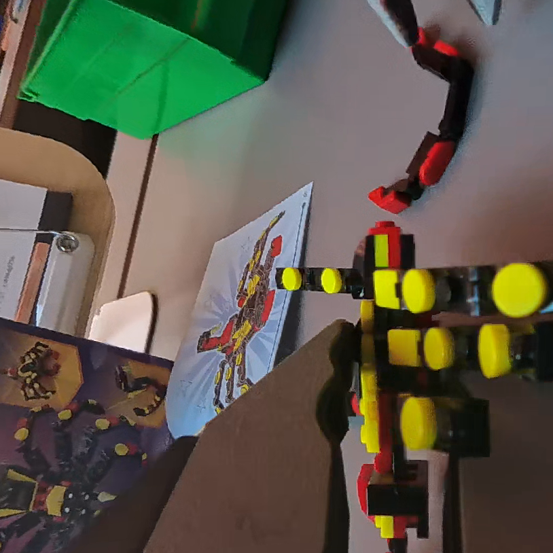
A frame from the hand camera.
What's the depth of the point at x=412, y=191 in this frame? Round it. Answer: 20 cm
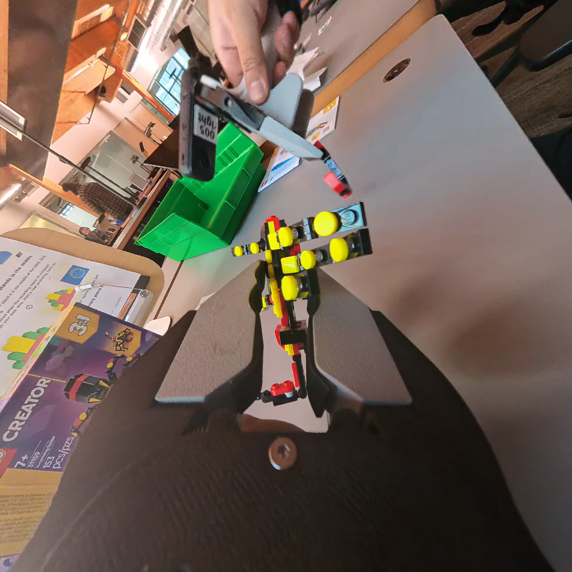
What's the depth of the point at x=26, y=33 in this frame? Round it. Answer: 321 cm
